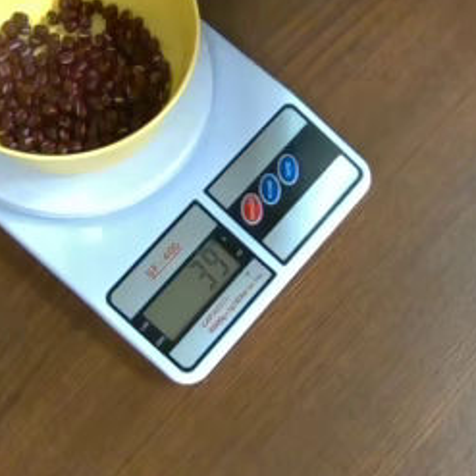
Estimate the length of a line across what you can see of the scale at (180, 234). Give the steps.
Physical size: about 15.1 cm
Edge pixels: (42, 261), (235, 48)
Size in pixels = sqrt((235 - 42)^2 + (261 - 48)^2) = 287 px
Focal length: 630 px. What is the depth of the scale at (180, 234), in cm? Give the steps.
Depth = focal length * physical size / size in pixels = 630 * 15.1 / 287 = 33.1 cm
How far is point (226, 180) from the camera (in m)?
0.318
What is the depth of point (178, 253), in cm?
30.9
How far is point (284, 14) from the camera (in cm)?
36.3
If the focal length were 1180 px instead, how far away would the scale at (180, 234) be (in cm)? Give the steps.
Depth = focal length * physical size / size in pixels = 1180 * 15.1 / 287 = 62.1 cm
